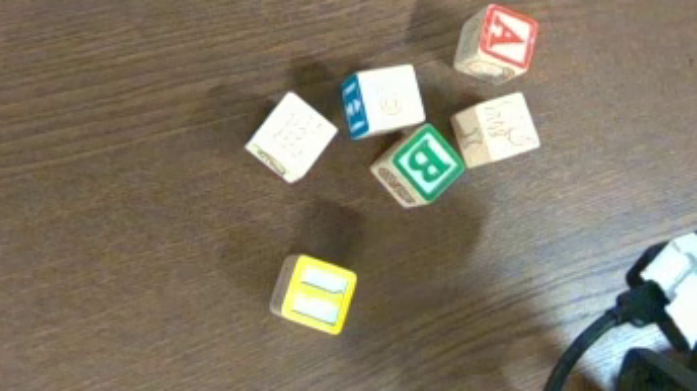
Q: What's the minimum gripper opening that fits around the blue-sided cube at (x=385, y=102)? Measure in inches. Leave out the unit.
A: 1.6
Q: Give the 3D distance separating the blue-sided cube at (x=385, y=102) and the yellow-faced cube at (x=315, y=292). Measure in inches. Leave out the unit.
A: 3.9
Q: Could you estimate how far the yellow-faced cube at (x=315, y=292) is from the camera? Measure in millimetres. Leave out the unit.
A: 307
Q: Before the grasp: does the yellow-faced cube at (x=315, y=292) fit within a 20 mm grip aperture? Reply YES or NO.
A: NO.
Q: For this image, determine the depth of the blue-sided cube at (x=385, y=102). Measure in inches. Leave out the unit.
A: 13.0
